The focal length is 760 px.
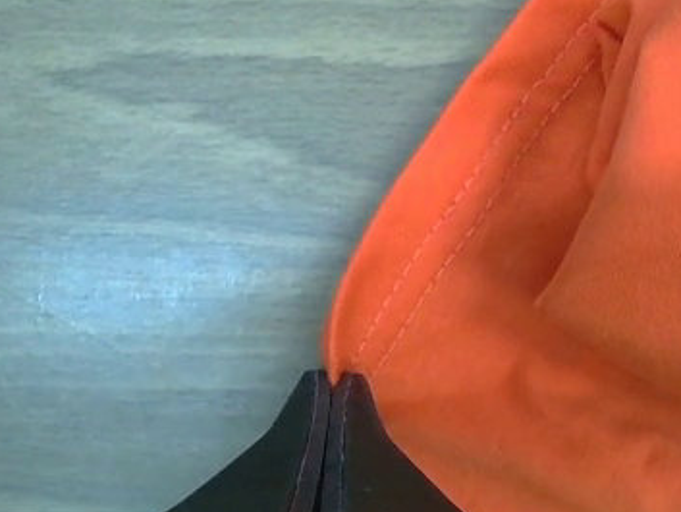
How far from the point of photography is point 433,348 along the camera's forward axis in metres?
0.153

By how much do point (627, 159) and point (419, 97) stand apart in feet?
0.157

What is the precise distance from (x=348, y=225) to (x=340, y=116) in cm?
2.2

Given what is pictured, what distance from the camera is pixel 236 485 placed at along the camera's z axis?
8.8 centimetres

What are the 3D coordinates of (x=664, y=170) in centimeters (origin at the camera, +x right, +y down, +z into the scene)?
(5.3, -1.4, 12.3)

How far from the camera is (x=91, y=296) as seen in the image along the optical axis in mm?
155

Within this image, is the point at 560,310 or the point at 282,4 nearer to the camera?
the point at 560,310

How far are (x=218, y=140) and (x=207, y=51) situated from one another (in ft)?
0.060

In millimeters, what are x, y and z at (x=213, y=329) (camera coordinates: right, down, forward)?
(-26, 15, 154)

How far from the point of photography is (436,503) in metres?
0.083

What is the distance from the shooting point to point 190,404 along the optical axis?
15.3cm

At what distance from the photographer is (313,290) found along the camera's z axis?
15.5cm

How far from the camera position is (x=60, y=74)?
0.158m

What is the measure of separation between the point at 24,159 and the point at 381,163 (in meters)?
0.073

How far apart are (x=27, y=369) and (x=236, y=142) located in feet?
0.205

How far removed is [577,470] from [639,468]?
0.040 ft

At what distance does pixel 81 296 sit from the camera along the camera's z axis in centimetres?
15.5

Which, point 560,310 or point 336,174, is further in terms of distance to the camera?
point 336,174

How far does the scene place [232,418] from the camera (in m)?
0.153

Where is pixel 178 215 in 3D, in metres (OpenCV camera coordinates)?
(-0.033, -0.008, 0.156)
